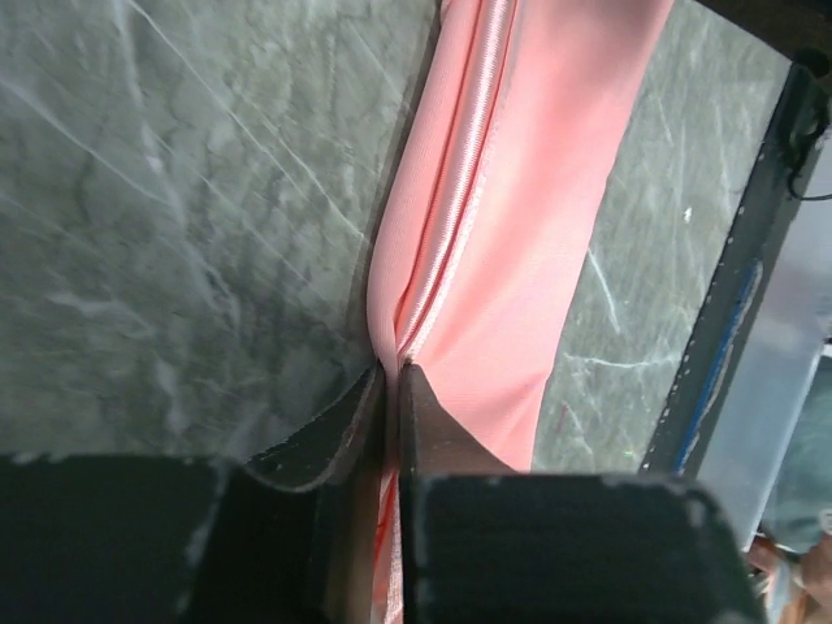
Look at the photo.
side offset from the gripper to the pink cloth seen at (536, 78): 0.042 m right
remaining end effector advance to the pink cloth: 0.072 m
